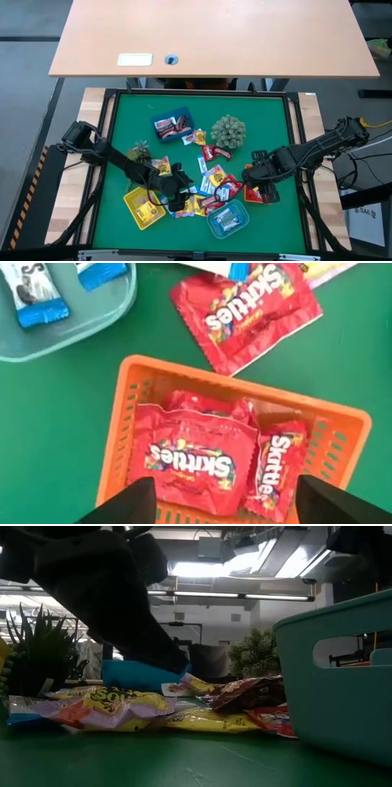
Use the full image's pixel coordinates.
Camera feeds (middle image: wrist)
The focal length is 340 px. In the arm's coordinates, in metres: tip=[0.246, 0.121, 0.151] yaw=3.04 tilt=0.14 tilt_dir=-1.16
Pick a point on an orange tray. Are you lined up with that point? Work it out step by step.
Orange tray: pixel (334, 432)
Spot straight below the gripper: (220, 425)
Gap right in the picture ≈ 0.076 m
Gap up in the picture ≈ -0.005 m
Picture right, in the arm's axes = (cos(yaw), sin(yaw)) = (cos(3.04), sin(3.04)) = (-0.995, 0.101)
Picture up, in the arm's axes = (-sin(yaw), cos(yaw)) = (-0.101, -0.995)
Move = gap right × picture right + gap up × picture up = 0.076 × (-0.995, 0.101) + (-0.005) × (-0.101, -0.995) = (-0.075, 0.013) m
Goal = tip + move = (0.246, 0.121) + (-0.075, 0.013) = (0.171, 0.134) m
Length of the move = √((-0.075)² + 0.013²) = 0.076 m
Lined up (within 0.02 m)? 0.076 ≥ 0.02, so no
